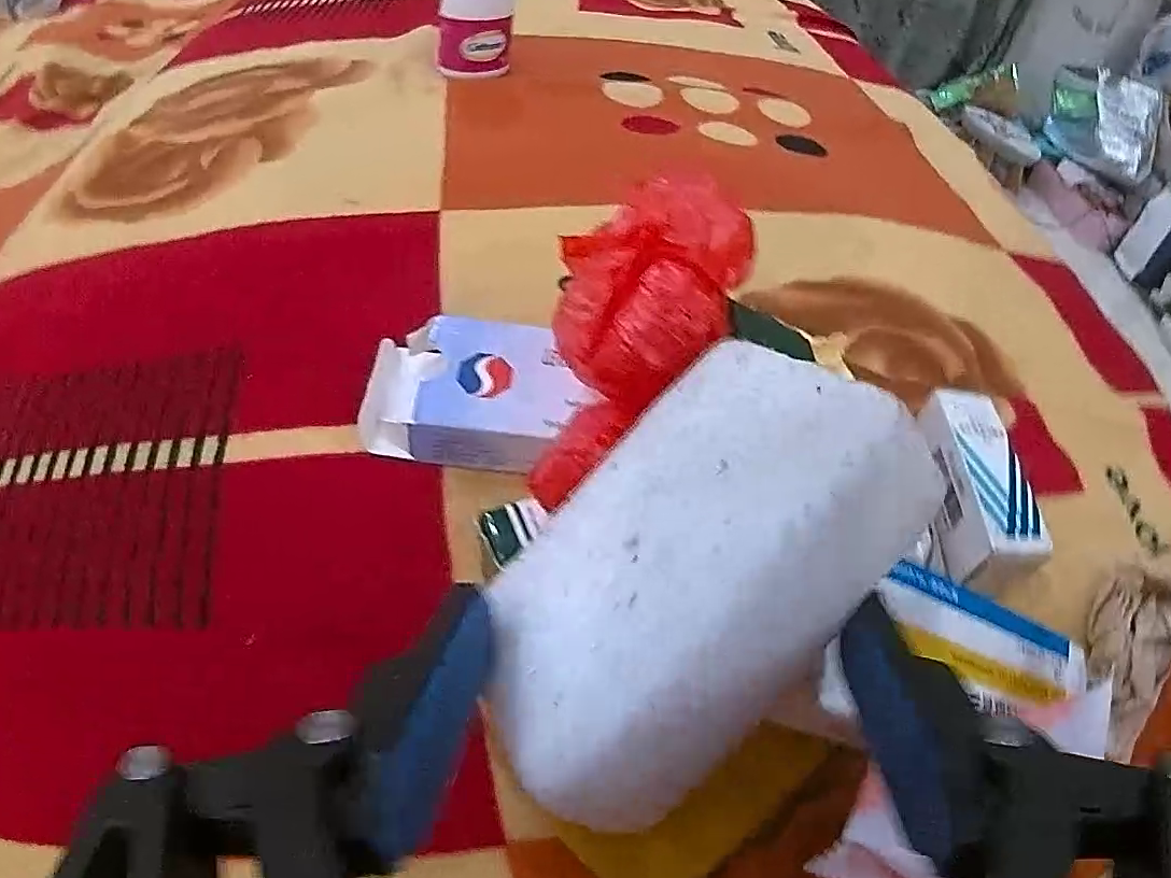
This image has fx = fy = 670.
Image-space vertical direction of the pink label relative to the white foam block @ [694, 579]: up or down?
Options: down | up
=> up
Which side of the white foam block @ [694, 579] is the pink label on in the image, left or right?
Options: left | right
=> left
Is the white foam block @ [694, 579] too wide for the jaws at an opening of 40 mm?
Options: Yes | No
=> Yes
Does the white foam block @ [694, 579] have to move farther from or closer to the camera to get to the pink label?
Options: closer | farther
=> farther
